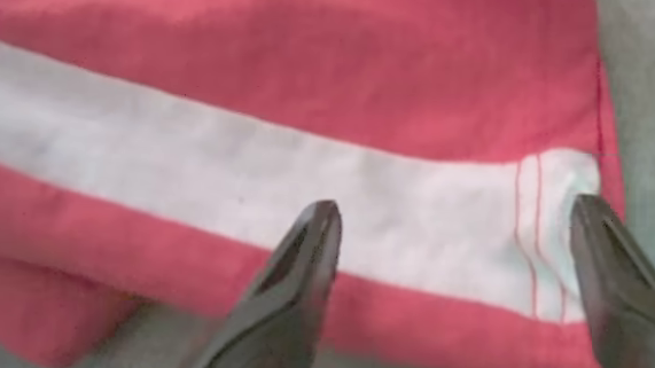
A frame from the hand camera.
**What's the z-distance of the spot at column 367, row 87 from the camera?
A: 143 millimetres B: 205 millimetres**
A: 143 millimetres

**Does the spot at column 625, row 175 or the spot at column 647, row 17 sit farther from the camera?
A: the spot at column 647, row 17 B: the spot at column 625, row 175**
A: the spot at column 647, row 17

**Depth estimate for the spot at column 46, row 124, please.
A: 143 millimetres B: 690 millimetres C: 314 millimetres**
A: 143 millimetres

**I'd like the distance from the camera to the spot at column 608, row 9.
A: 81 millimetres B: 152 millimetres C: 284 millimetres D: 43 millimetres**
B: 152 millimetres

